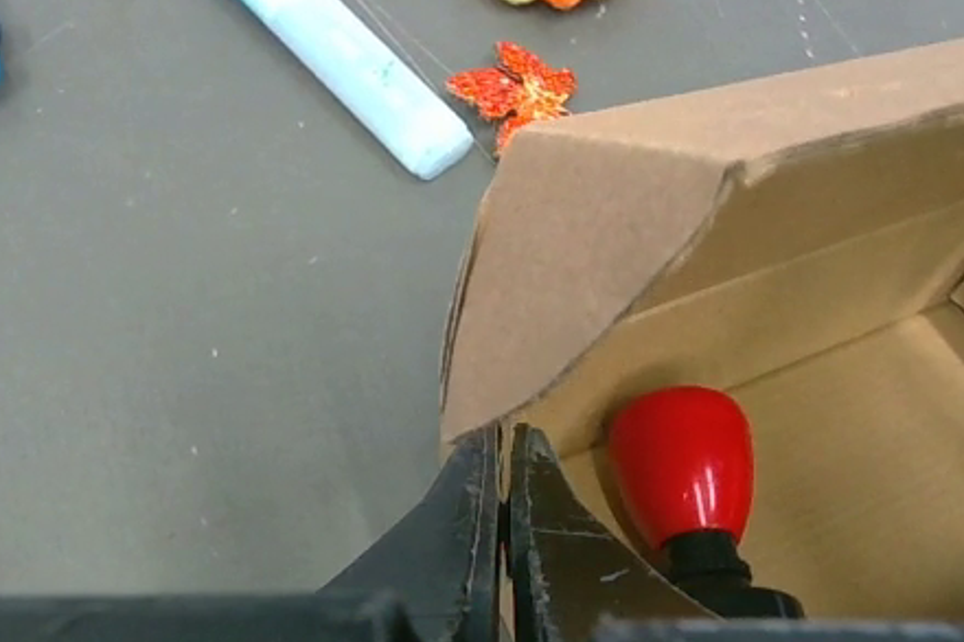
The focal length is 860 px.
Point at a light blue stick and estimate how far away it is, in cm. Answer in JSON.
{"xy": [406, 115], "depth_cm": 25.9}
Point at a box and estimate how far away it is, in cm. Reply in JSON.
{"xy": [892, 250], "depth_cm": 22.6}
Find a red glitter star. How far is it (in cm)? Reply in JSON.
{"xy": [518, 93], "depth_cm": 27.5}
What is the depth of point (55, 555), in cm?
20.6
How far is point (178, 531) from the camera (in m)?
0.212
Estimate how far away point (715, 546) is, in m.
0.194
